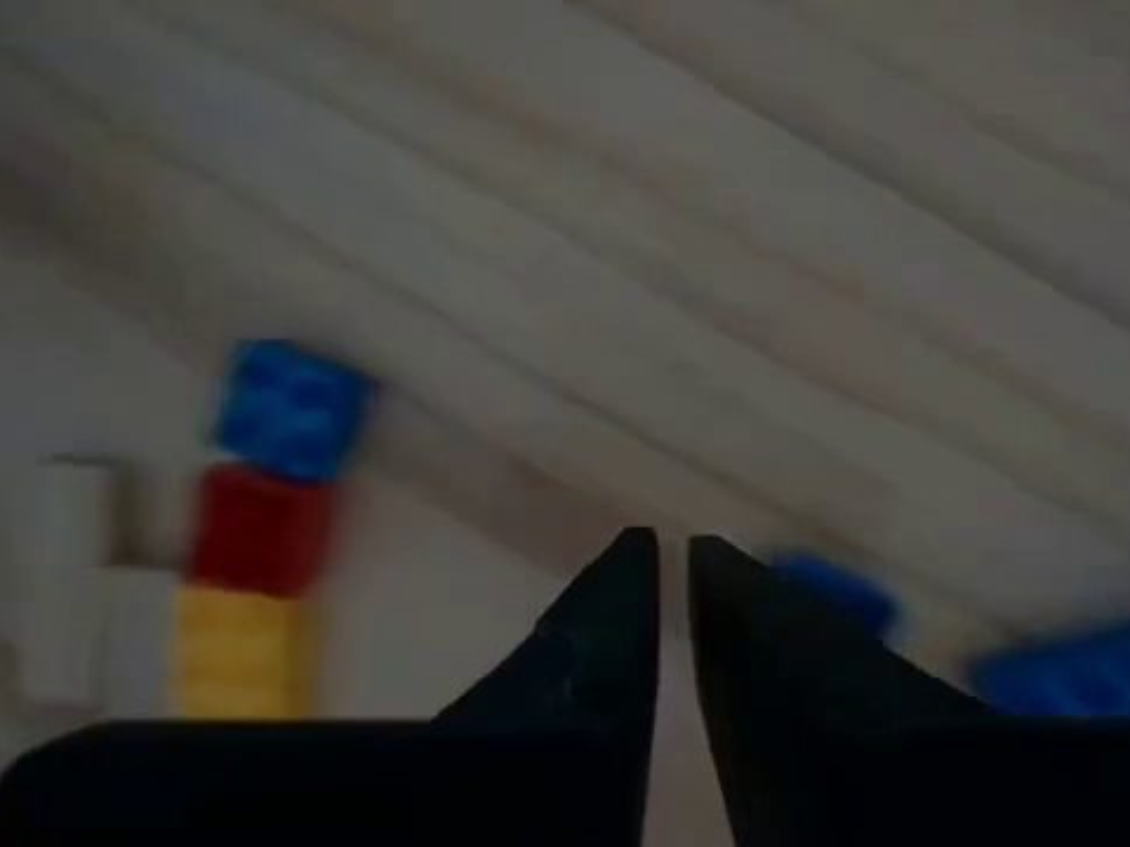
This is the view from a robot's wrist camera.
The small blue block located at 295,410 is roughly 37 mm across.
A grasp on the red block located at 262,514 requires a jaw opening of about 36 mm.
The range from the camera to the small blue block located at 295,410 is 209 mm.
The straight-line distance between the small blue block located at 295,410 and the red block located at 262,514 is 30 mm.
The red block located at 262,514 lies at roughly 210 mm from the camera.
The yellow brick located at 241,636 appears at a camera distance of 216 mm.
